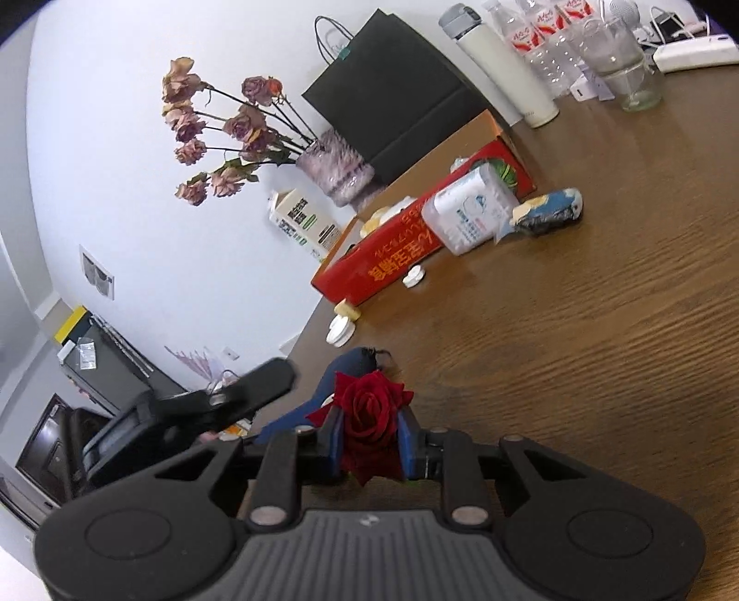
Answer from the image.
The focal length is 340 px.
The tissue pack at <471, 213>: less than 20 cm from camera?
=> no
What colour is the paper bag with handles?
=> Black or dark grey
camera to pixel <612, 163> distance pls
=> 22.8 cm
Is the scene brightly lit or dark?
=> Brightly lit
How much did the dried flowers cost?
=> I can't tell their price from the photo.
